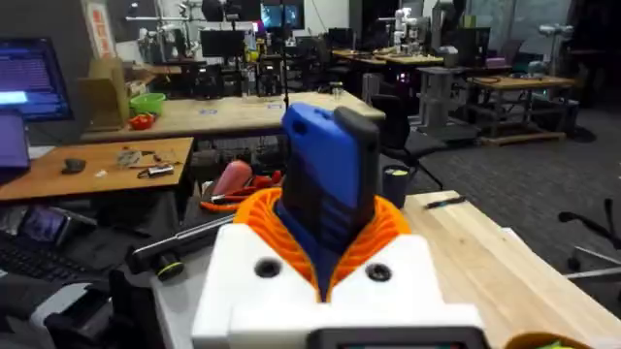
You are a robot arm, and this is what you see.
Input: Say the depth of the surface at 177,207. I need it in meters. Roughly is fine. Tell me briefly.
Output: Approximately 1.3 m.
